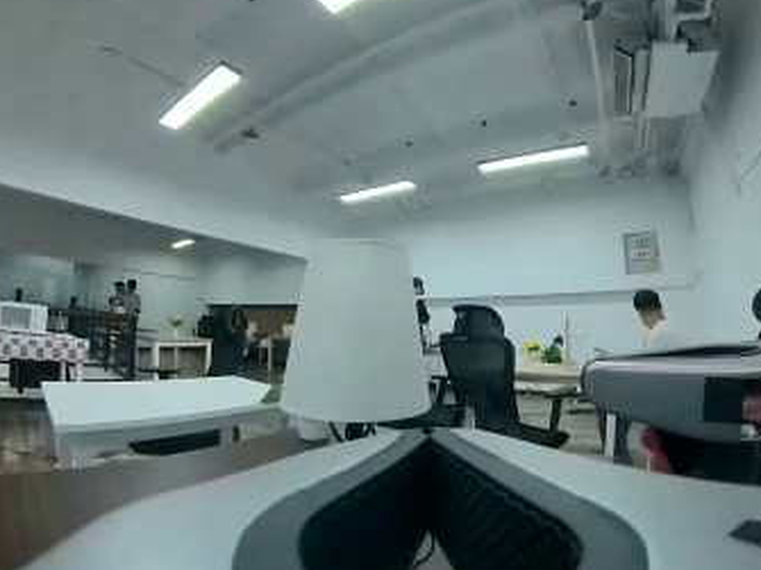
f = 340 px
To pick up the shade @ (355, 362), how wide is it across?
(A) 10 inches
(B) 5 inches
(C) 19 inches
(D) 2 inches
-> (B) 5 inches
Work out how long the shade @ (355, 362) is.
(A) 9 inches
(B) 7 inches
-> (B) 7 inches
